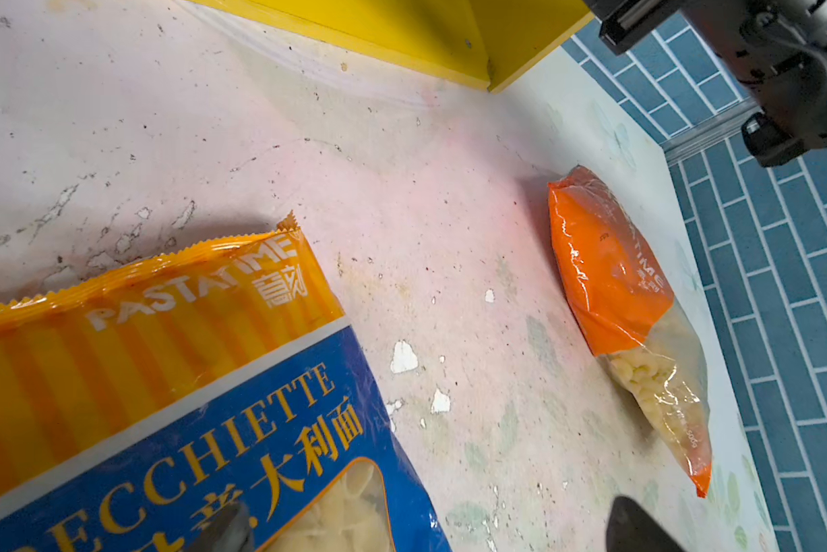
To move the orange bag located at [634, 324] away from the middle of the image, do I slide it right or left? Right
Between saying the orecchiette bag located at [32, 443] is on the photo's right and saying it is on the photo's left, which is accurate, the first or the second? The second
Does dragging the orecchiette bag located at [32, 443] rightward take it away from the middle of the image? No
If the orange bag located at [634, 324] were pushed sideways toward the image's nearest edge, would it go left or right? Right
